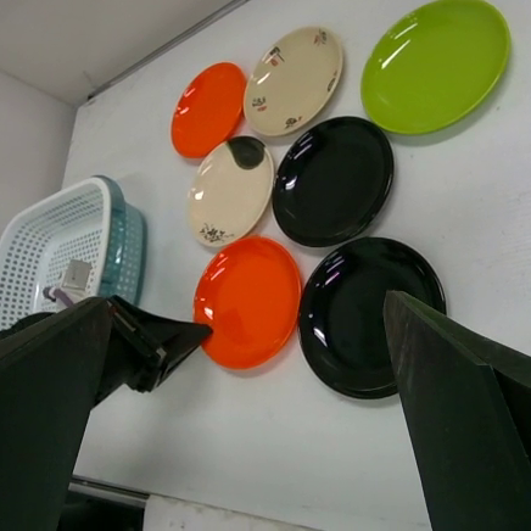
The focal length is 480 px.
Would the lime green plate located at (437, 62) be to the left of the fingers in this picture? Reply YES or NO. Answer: NO
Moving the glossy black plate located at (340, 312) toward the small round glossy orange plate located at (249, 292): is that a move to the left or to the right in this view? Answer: left
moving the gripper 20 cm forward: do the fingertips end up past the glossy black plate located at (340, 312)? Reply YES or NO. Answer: YES
